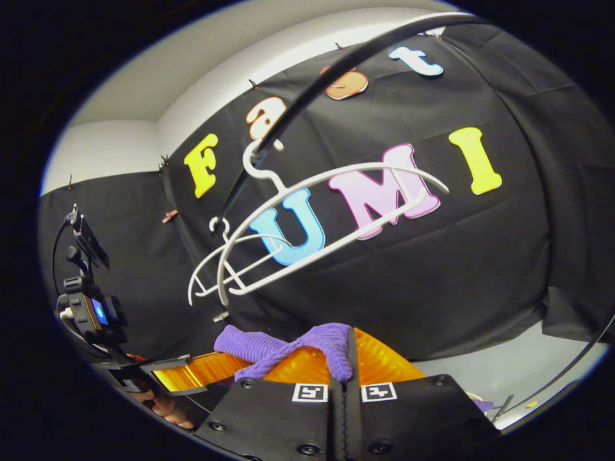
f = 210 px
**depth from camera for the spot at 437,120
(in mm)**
I'd say 535 mm.

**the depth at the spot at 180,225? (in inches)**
Around 41.6 in.

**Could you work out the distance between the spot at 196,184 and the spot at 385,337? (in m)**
Close to 1.268 m.

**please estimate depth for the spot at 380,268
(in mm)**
Somewhere near 701 mm.

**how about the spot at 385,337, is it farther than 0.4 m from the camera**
yes

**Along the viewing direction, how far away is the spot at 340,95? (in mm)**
656 mm, roughly.

